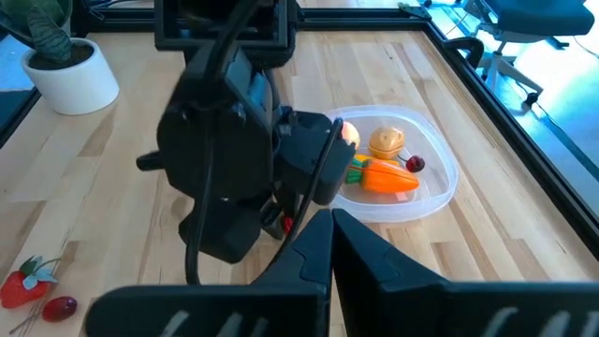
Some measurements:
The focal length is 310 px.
> Would cropping away the right half of this picture keep the small red cherry at (61, 307) in view?
Yes.
> If you stood where the camera is, facing the same way, which way, left or right, would you turn your head to look straight at the small red cherry at (61, 307)?
Left.
